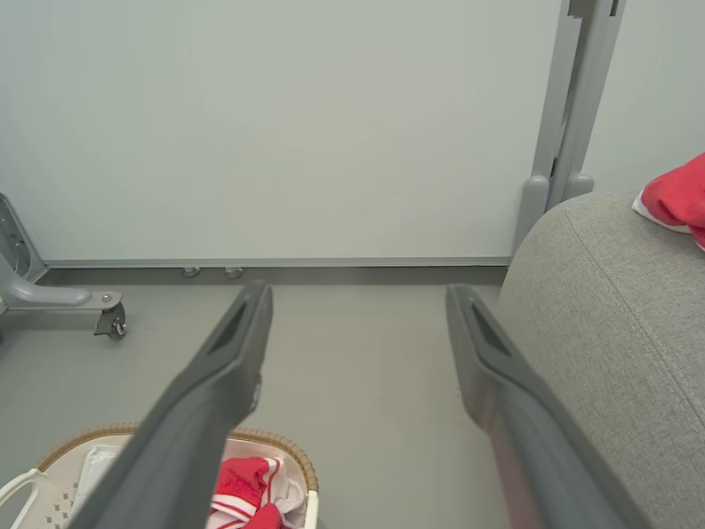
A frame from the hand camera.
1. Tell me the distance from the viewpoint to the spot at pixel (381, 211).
Its depth is about 29.8 inches.
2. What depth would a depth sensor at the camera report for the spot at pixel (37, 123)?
I'd estimate 27.5 inches.
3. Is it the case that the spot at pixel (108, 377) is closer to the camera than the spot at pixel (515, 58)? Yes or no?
no
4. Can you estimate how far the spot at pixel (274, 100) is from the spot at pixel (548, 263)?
18.3 inches
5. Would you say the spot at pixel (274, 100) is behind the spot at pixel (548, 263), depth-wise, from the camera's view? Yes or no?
yes
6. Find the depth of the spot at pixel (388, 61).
Somewhere near 24.5 inches.
